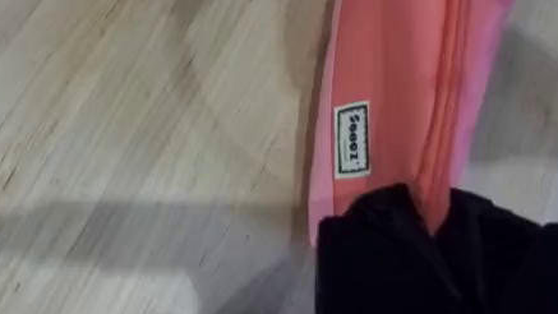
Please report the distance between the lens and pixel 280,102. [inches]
10.6 in.

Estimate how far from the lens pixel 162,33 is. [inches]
10.3 in.

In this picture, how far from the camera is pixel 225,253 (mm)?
243 mm.

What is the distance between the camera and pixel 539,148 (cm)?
30.3 cm.

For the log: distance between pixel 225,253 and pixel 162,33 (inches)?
4.9 in.

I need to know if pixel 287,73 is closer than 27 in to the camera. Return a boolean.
True

